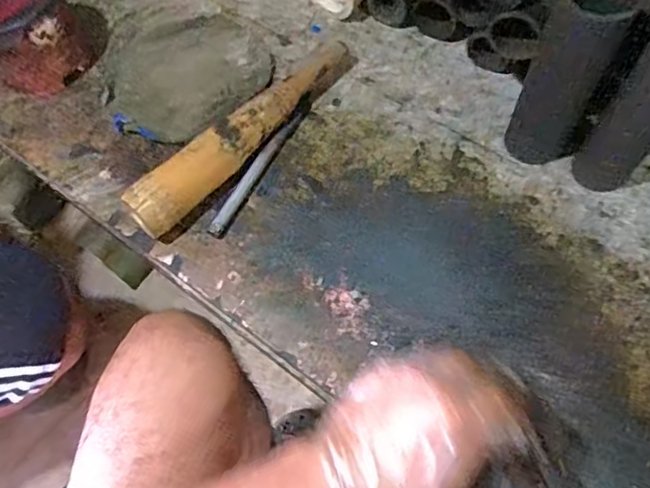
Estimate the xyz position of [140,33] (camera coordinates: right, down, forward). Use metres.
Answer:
(-0.213, -0.242, 0.631)

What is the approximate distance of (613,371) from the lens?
0.450 meters

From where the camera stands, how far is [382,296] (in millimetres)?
489

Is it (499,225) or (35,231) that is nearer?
(499,225)

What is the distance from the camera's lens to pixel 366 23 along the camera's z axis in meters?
0.639

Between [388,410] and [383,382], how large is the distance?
0.81 inches

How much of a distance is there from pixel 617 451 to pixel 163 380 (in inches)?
13.83

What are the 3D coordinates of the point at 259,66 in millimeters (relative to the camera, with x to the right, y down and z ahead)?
(-72, -194, 599)

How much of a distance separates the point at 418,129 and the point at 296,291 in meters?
0.215

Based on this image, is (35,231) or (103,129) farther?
(35,231)

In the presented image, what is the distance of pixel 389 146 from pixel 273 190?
129mm

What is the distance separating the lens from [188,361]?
1.371ft

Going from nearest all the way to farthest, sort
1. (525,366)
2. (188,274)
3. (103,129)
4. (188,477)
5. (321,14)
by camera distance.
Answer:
(188,477)
(525,366)
(188,274)
(103,129)
(321,14)

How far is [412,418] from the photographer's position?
1.079 ft

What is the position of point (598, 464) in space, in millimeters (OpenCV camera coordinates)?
(210, 169, 420)

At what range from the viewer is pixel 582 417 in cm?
43.5

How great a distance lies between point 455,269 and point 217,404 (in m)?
0.237

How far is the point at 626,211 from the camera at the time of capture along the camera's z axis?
0.515 metres

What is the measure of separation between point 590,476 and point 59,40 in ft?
2.102

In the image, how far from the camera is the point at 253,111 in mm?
528

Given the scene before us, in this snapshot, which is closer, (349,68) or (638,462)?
(638,462)

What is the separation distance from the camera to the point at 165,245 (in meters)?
0.517

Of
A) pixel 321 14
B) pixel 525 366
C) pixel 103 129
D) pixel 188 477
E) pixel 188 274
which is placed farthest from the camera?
pixel 321 14
